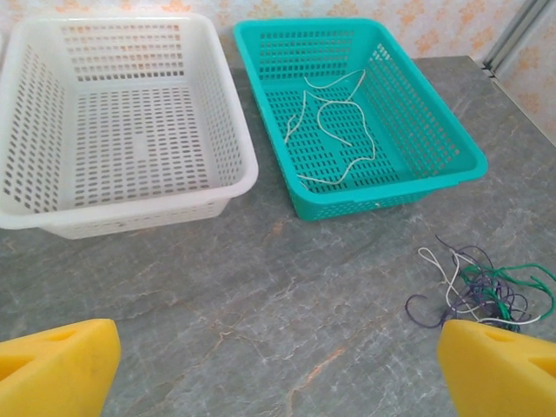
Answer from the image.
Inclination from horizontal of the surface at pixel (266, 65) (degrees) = 78
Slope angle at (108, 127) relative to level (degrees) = 1
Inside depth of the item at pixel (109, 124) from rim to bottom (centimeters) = 9.9
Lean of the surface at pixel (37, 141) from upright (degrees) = 12
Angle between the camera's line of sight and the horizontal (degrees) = 56
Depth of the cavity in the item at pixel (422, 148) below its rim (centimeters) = 10.1
